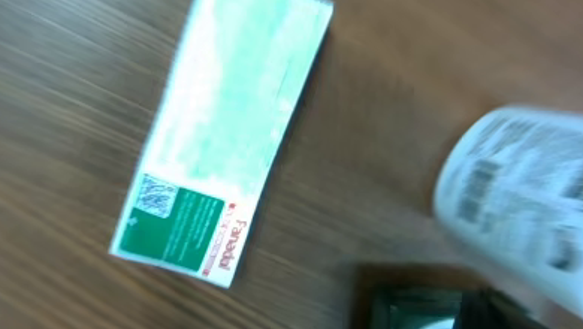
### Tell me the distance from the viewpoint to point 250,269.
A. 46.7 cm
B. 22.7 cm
B.

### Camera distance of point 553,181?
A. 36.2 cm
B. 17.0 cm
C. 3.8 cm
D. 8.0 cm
B.

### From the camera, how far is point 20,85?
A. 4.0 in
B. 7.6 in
B.

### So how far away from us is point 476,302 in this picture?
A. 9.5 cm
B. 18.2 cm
A.

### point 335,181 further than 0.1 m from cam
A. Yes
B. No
A.

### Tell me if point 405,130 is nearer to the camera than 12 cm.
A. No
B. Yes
A.

